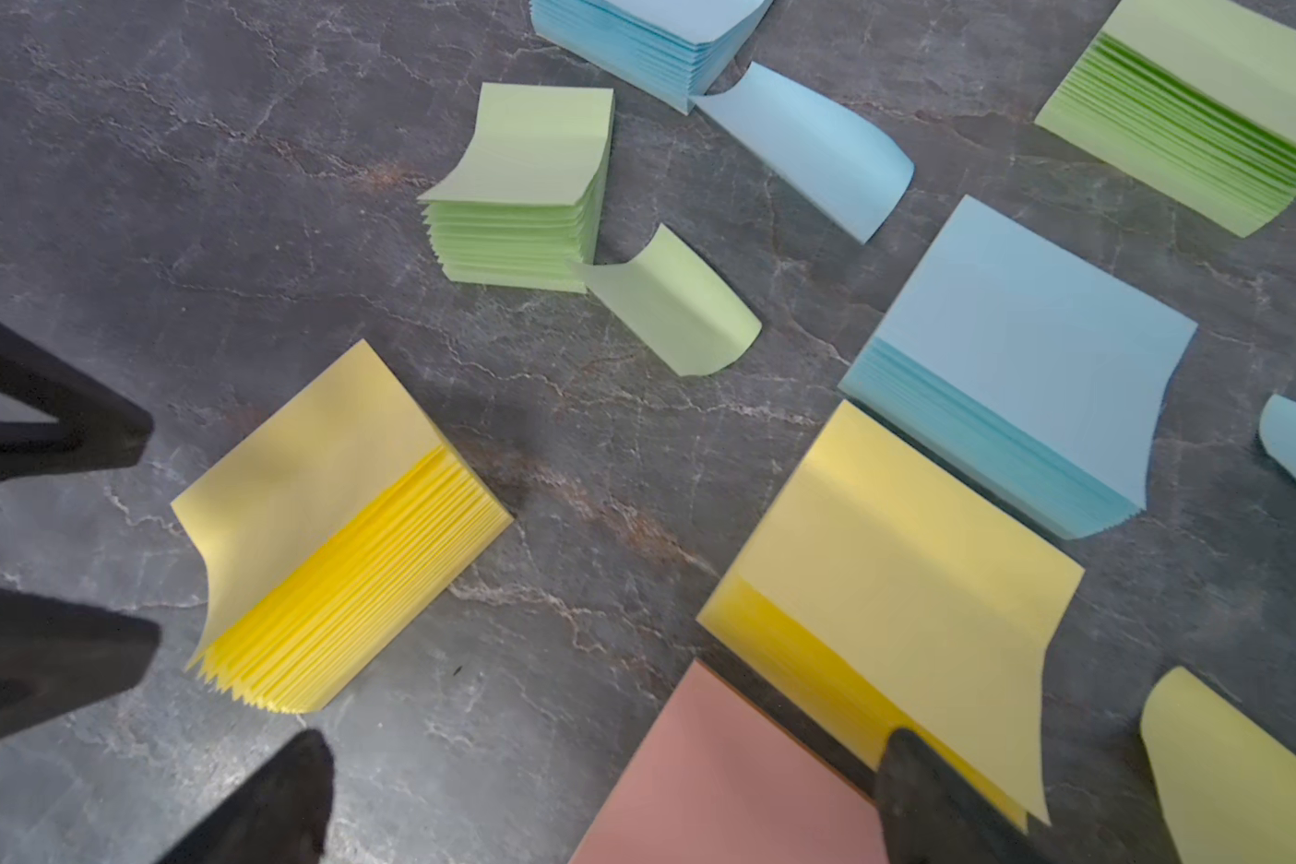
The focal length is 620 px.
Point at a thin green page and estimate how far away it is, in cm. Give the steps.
Location: (663, 292)
Edge pixels: (631, 260), (733, 360)
Size in pixels = sqrt((733 - 631)^2 + (360 - 260)^2) = 143 px
True size: about 5.0 cm
Depth = focal length * true size / size in pixels = 620 * 5.0 / 143 = 21.7 cm
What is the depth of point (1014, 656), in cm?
16.1
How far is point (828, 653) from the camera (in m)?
0.145
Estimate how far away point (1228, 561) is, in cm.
17.8
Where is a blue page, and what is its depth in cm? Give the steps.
Location: (842, 162)
Edge pixels: (742, 79), (894, 206)
Size in pixels = sqrt((894 - 742)^2 + (206 - 79)^2) = 198 px
True size: about 7.5 cm
Depth = focal length * true size / size in pixels = 620 * 7.5 / 198 = 23.5 cm
